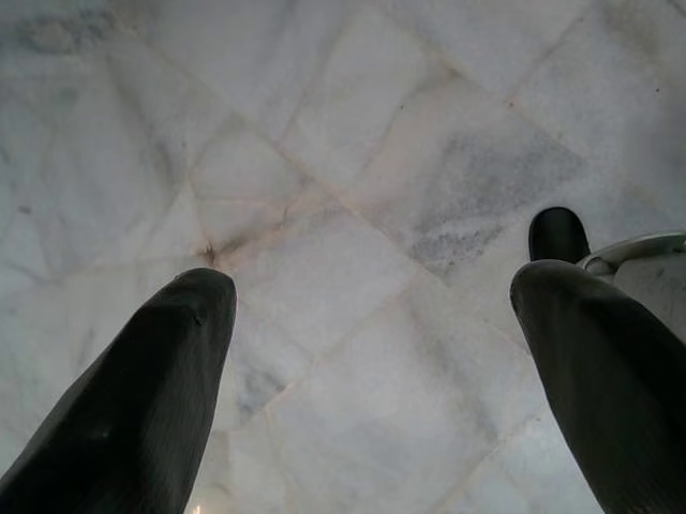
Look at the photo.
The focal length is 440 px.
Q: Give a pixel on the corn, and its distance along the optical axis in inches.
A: not in the image
Q: Distance of point column 492, row 190 relative to the floor seen at column 321, row 140 (inches)? Leave out the unit.
A: 10.3
